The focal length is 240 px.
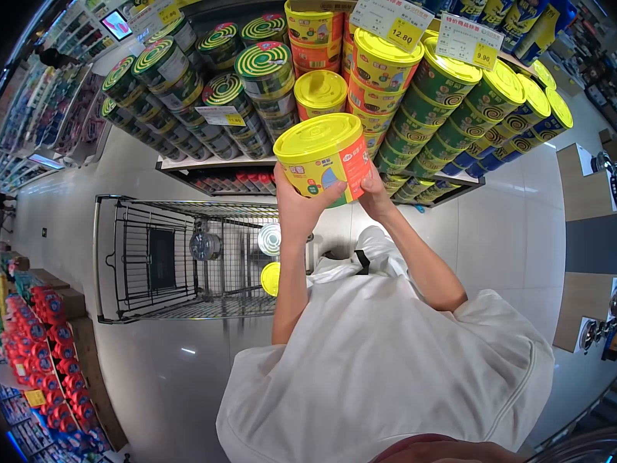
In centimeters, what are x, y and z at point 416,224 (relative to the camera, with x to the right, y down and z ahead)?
(77.0, -5.3, 157.0)

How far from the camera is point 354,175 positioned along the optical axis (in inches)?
13.00

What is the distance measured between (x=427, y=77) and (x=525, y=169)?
246.7 centimetres

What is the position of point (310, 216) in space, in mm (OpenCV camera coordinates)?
(3, -21, 342)

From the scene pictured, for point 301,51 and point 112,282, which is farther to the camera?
point 112,282

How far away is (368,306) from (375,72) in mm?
442

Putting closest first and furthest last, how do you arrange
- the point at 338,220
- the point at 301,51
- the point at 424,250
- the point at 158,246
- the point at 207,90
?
1. the point at 424,250
2. the point at 301,51
3. the point at 207,90
4. the point at 158,246
5. the point at 338,220

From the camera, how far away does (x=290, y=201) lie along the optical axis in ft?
1.15

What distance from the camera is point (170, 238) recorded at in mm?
971

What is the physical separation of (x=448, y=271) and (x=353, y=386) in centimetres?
28.6

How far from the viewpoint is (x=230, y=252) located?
1694 mm

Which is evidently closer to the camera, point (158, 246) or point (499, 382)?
point (499, 382)

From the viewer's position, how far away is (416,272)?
0.42m

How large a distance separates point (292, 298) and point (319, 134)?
0.27m

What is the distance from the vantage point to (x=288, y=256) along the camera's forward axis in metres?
0.36

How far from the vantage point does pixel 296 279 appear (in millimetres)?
376

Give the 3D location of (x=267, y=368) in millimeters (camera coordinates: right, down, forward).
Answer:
(-64, 202, 307)

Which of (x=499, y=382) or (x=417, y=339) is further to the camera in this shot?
(x=417, y=339)

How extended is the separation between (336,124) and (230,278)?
5.197 ft

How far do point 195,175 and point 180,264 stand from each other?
53.7cm

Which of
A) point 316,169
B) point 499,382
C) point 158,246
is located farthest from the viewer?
point 158,246

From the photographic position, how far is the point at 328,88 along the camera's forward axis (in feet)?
1.75

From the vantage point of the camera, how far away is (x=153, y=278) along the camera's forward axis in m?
0.86
